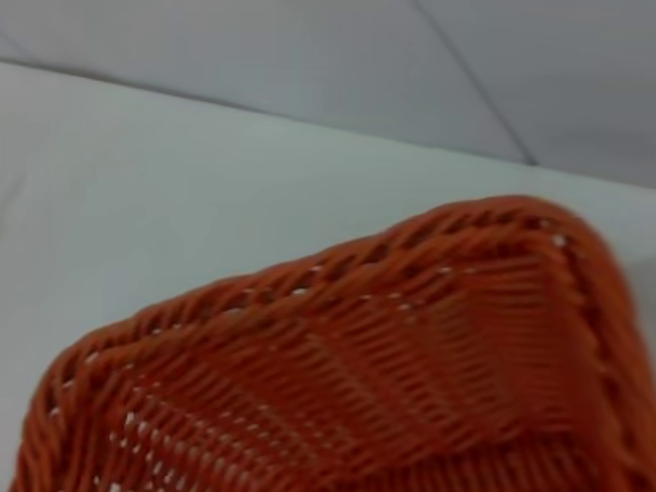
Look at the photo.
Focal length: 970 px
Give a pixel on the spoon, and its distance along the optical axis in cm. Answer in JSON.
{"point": null, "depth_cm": null}
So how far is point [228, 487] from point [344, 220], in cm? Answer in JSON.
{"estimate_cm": 13.3}
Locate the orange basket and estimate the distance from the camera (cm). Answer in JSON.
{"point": [400, 471], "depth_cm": 32.8}
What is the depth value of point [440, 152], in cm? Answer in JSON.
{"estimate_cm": 41.1}
